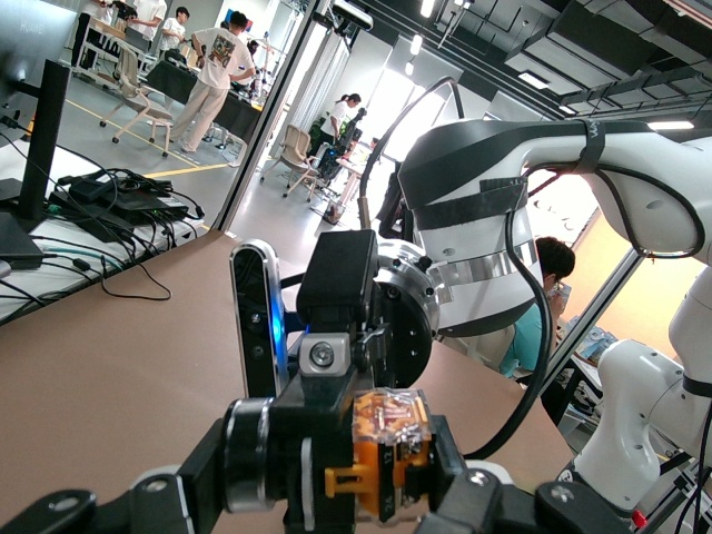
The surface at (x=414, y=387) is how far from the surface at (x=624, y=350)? 500 mm
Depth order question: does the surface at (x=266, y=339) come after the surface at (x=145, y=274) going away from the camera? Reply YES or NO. NO
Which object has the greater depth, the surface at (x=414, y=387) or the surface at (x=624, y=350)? the surface at (x=414, y=387)
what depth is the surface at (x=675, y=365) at 705 mm
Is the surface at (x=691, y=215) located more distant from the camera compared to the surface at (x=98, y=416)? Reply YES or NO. NO
